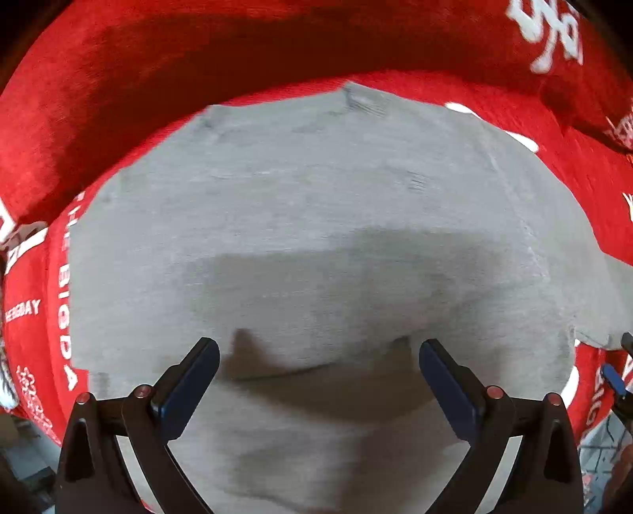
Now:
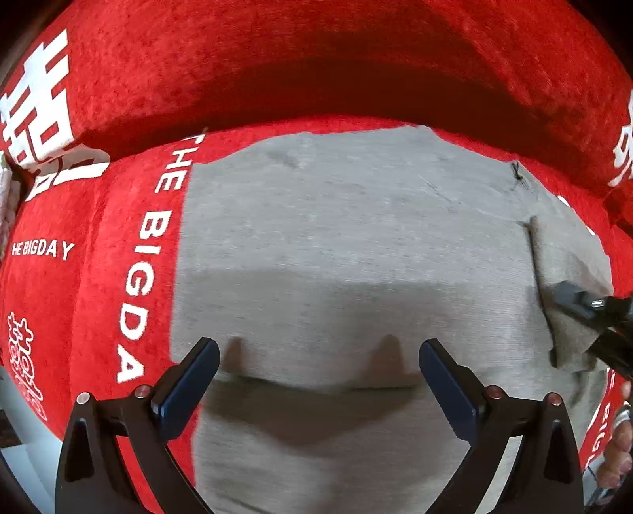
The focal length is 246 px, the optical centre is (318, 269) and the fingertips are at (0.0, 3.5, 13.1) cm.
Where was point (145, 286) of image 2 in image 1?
[67, 319]
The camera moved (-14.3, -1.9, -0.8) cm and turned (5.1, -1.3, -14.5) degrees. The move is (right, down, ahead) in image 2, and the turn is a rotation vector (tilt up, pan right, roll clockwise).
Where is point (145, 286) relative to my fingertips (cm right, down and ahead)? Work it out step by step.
Same point in image 1: (67, 319)
Lens distortion: too large to triangulate
Depth ≈ 17.5 cm
Right of the camera ≈ -15.0 cm
Down from the camera ≈ 1.5 cm
From the fingertips = (right, down, depth) − fingertips = (-15.0, 1.5, 17.5) − (0.0, 3.5, 13.1) = (-15.0, -2.0, 4.4) cm
Between the fingers? no
